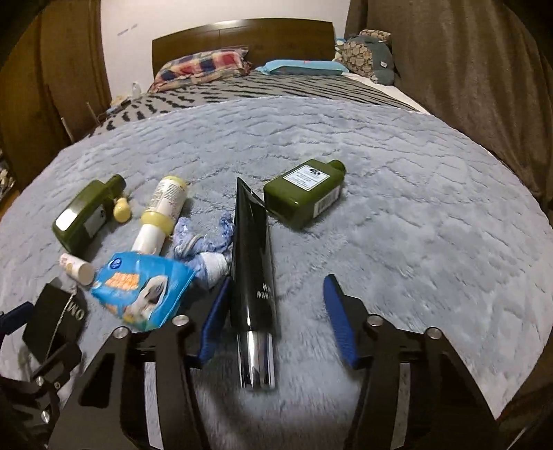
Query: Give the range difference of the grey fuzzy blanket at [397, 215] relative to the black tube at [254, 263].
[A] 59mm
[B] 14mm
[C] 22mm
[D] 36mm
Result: [A]
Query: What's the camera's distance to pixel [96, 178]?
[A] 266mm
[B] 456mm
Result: [A]
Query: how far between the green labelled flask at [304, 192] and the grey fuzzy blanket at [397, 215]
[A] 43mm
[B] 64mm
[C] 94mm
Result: [C]
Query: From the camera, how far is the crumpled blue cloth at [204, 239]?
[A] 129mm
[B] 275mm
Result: [A]
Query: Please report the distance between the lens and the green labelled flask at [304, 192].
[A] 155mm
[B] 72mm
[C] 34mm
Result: [A]
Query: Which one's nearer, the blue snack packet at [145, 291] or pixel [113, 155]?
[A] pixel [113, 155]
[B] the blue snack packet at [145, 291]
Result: [B]
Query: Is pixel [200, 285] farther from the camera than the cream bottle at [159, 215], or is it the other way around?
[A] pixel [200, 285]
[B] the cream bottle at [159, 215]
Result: [B]
